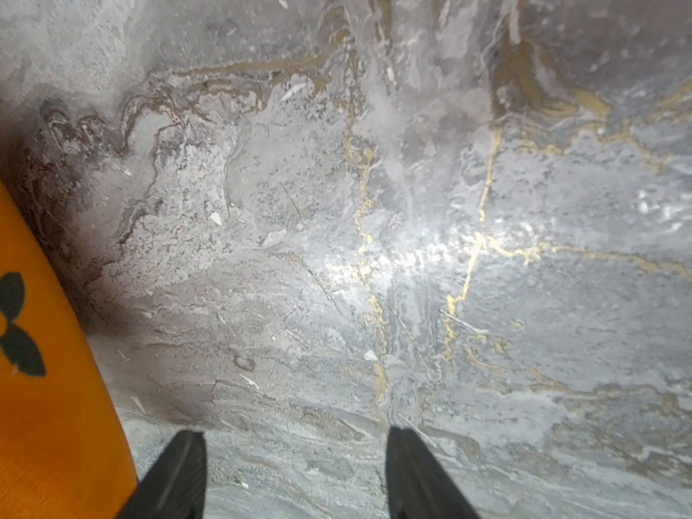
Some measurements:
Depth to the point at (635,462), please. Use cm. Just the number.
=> 17.2
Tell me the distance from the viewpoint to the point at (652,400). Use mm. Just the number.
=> 153
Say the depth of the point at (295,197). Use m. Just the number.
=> 0.153
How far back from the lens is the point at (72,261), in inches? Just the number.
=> 9.0
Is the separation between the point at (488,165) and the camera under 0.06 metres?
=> no
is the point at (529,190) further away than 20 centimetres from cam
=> no
